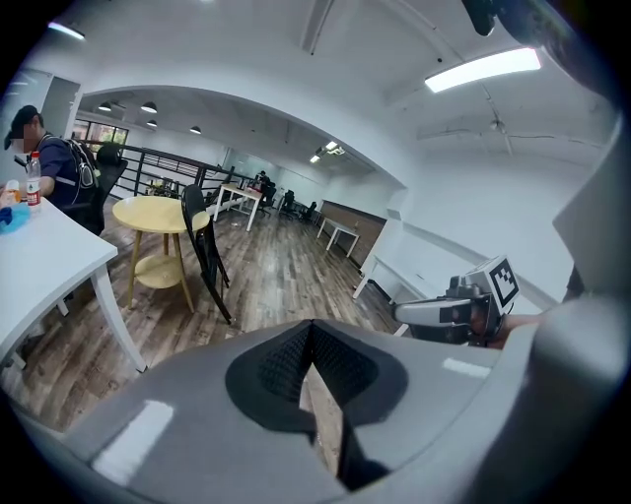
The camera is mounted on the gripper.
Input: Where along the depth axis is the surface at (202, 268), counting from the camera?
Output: 28.7 inches
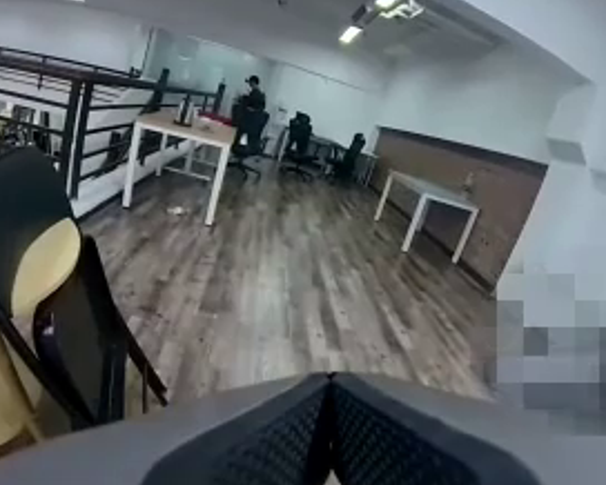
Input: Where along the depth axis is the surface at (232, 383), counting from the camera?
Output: 53.6 inches
